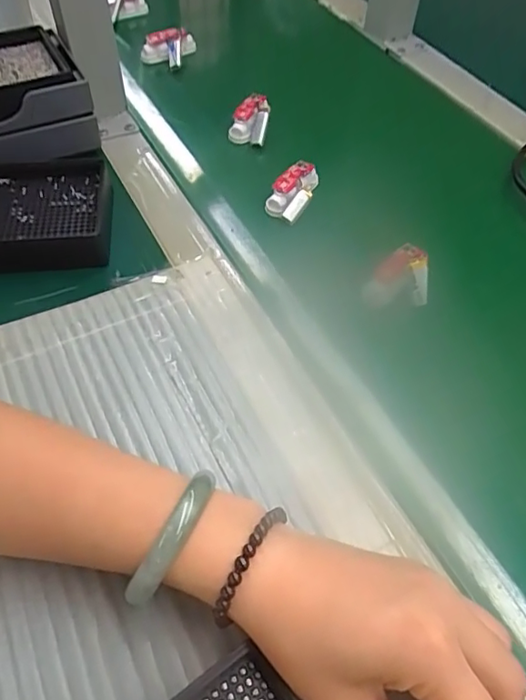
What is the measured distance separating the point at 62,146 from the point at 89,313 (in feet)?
0.544

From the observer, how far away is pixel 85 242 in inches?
14.93

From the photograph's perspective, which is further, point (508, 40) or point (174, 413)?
point (508, 40)

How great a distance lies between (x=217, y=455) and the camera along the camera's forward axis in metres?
0.312

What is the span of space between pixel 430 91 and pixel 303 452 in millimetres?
493

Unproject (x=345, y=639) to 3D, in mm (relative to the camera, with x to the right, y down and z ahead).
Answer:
(30, 107, 201)

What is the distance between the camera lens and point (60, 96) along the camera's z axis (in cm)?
42.0

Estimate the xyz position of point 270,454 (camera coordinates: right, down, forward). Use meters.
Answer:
(0.004, 0.059, 0.311)

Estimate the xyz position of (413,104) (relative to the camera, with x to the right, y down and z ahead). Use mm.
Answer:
(176, -287, 638)

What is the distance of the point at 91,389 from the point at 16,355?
5.8 centimetres

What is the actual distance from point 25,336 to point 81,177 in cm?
14.4

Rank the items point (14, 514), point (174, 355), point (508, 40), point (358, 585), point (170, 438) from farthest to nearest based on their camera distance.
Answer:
point (508, 40)
point (174, 355)
point (170, 438)
point (14, 514)
point (358, 585)

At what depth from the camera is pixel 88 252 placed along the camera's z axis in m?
0.389

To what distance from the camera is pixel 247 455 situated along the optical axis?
0.312 m

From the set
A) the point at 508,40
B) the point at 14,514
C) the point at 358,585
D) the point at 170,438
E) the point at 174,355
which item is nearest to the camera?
the point at 358,585

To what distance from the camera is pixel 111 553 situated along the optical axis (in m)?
0.240

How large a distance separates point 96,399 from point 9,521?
0.334 feet

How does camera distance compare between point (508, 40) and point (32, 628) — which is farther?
point (508, 40)

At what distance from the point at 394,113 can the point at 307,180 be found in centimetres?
28.0

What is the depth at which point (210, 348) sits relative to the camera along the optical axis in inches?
14.04

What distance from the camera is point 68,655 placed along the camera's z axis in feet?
0.818

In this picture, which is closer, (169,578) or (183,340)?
(169,578)

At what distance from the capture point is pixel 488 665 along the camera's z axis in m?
0.205
